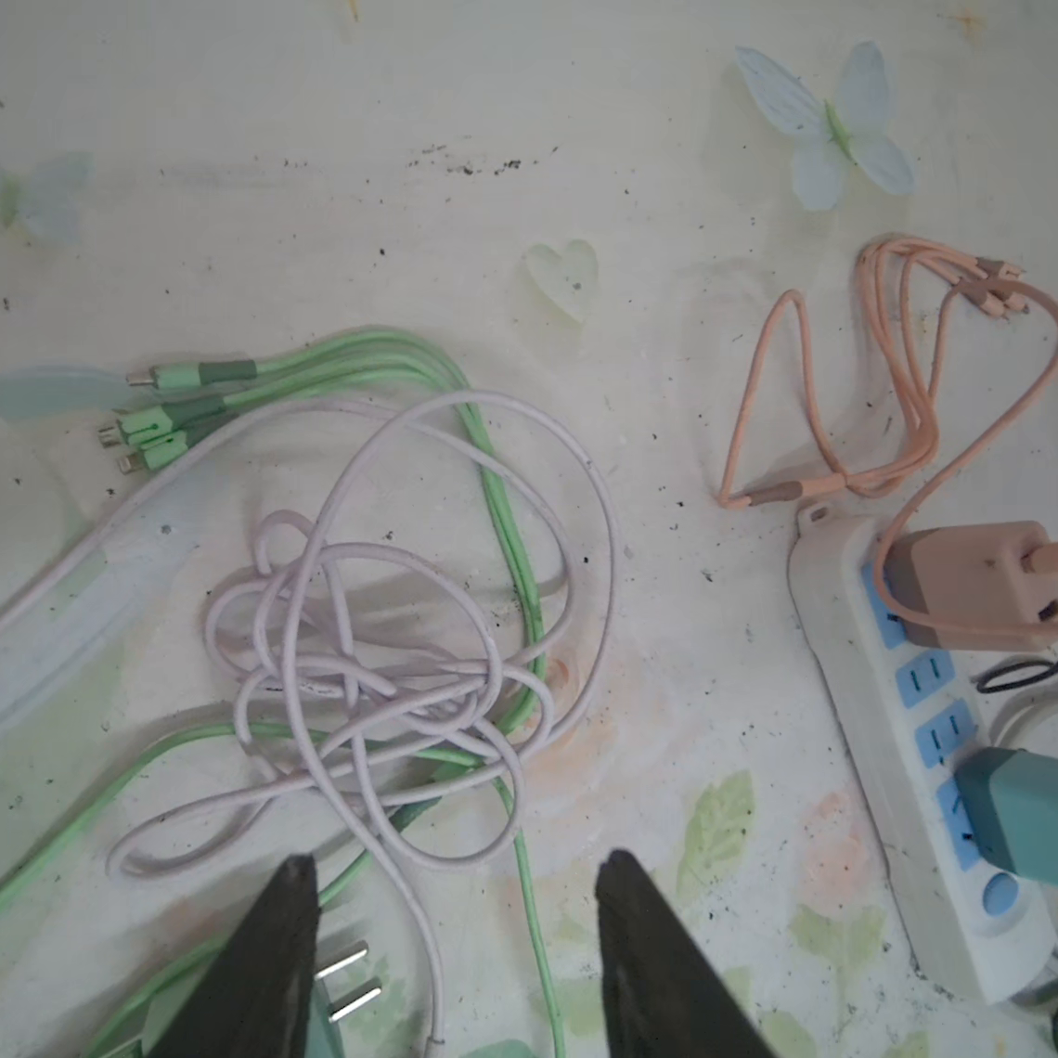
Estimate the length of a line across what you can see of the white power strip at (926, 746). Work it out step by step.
Real size: about 5.3 cm
Edge pixels: (858, 770), (981, 728)
Size in the image = sqrt((981 - 858)^2 + (770 - 728)^2) = 130 px
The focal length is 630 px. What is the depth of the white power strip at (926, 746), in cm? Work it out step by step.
Depth = focal length * real size / size in the image = 630 * 5.3 / 130 = 25.7 cm
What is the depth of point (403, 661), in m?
0.220
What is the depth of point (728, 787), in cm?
25.7
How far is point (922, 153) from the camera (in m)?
0.342
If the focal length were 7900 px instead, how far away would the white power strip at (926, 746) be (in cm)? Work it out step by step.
Depth = focal length * real size / size in the image = 7900 * 5.3 / 130 = 322.1 cm
